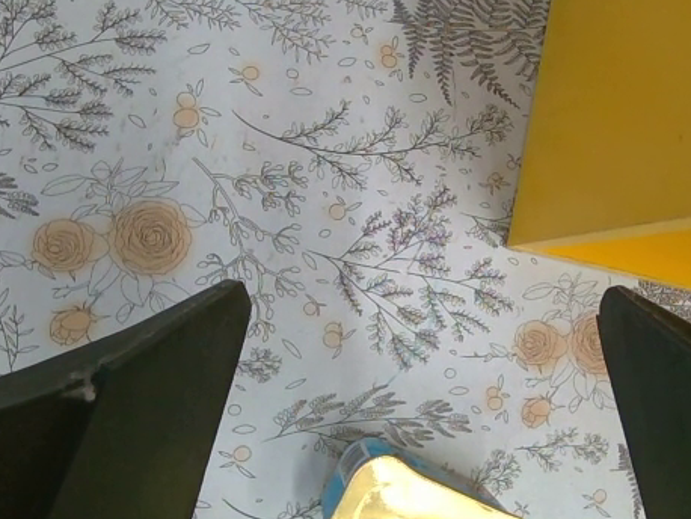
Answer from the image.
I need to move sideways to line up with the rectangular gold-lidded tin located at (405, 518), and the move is 0.008m to the left.
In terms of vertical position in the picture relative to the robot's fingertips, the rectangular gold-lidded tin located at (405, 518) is further down.
